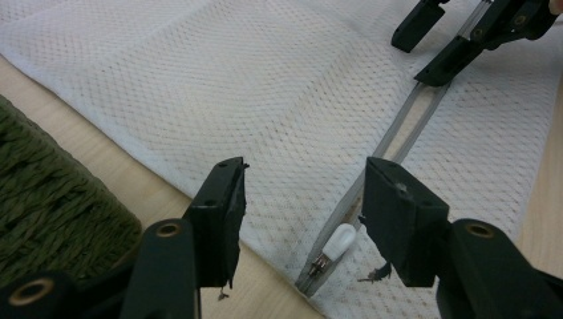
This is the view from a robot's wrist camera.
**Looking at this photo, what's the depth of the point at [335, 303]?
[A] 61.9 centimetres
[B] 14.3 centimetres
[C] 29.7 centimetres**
B

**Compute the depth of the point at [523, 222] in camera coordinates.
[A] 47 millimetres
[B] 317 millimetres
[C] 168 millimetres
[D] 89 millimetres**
C

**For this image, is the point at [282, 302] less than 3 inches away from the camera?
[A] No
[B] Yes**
A

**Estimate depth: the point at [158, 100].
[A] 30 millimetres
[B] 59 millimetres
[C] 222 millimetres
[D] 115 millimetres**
C

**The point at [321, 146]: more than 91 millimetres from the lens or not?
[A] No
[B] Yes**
B

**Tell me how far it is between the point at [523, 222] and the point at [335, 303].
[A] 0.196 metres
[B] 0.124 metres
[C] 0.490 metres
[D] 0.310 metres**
B

